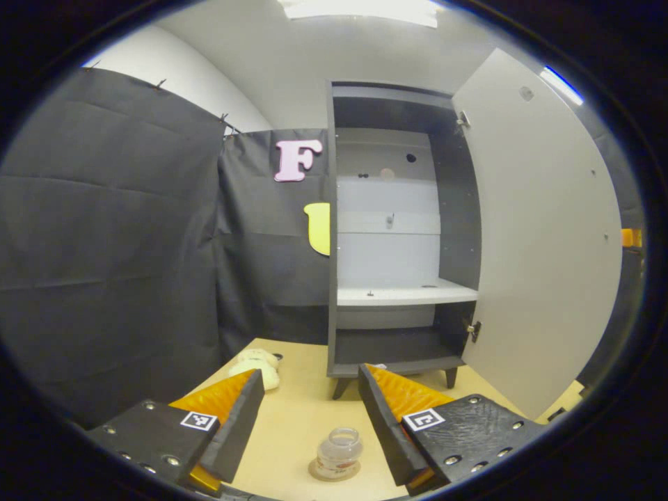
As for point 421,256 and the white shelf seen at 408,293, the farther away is point 421,256.
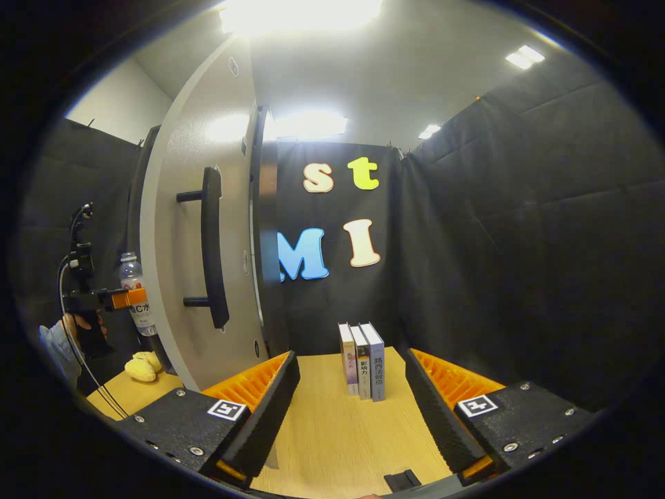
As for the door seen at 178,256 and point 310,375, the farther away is point 310,375.
